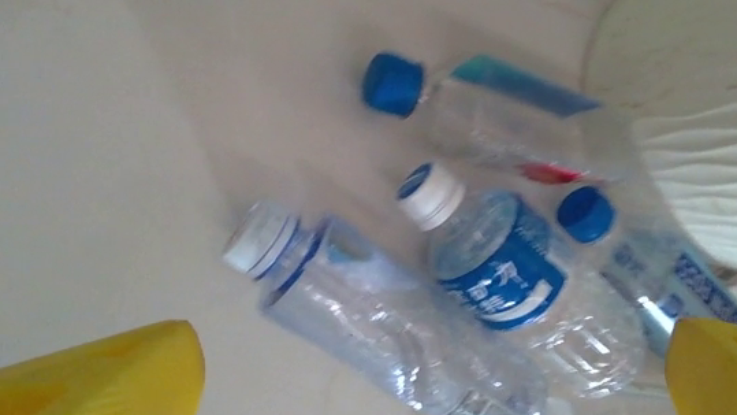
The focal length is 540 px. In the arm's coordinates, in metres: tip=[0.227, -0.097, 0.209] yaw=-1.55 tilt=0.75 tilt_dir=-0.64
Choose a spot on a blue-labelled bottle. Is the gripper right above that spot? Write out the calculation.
Blue-labelled bottle: at (334, 291)
Going straight down, the gripper lands at: (250, 270)
Gap right in the image ~ 0.034 m
Gap up in the image ~ -0.009 m
Image right, in the arm's axes = (cos(yaw), sin(yaw)) = (cos(-1.55), sin(-1.55)) = (0.021, -1.000)
Image up, in the arm's axes = (-sin(yaw), cos(yaw)) = (1.000, 0.021)
Move = gap right * image right + gap up * image up = 0.034 * (0.021, -1.000) + (-0.009) * (1.000, 0.021) = (-0.008, -0.034) m
Target = tip + move = (0.227, -0.097) + (-0.008, -0.034) = (0.219, -0.131) m
Length of the move = sqrt((-0.008)**2 + (-0.034)**2) = 0.035 m
Lined up (within 0.02 m)? 0.035 >= 0.02, so no
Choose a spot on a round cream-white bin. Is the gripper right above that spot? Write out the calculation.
Round cream-white bin: at (729, 55)
Going straight down, the gripper lands at: (250, 270)
Gap right in the image ~ 0.214 m
Gap up in the image ~ 0.101 m
Image right, in the arm's axes = (cos(yaw), sin(yaw)) = (cos(-1.55), sin(-1.55)) = (0.021, -1.000)
Image up, in the arm's axes = (-sin(yaw), cos(yaw)) = (1.000, 0.021)
Move = gap right * image right + gap up * image up = 0.214 * (0.021, -1.000) + 0.101 * (1.000, 0.021) = (0.105, -0.212) m
Target = tip + move = (0.227, -0.097) + (0.105, -0.212) = (0.332, -0.309) m
Length of the move = sqrt(0.105**2 + (-0.212)**2) = 0.237 m
Lined up (within 0.02 m)? 0.237 >= 0.02, so no
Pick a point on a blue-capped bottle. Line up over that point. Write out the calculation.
Blue-capped bottle: at (486, 112)
Going straight down, the gripper lands at: (250, 270)
Gap right in the image ~ 0.111 m
Gap up in the image ~ 0.075 m
Image right, in the arm's axes = (cos(yaw), sin(yaw)) = (cos(-1.55), sin(-1.55)) = (0.021, -1.000)
Image up, in the arm's axes = (-sin(yaw), cos(yaw)) = (1.000, 0.021)
Move = gap right * image right + gap up * image up = 0.111 * (0.021, -1.000) + 0.075 * (1.000, 0.021) = (0.077, -0.109) m
Target = tip + move = (0.227, -0.097) + (0.077, -0.109) = (0.304, -0.206) m
Length of the move = sqrt(0.077**2 + (-0.109)**2) = 0.133 m
Already lined up (within 0.02 m)? 0.133 >= 0.02, so no
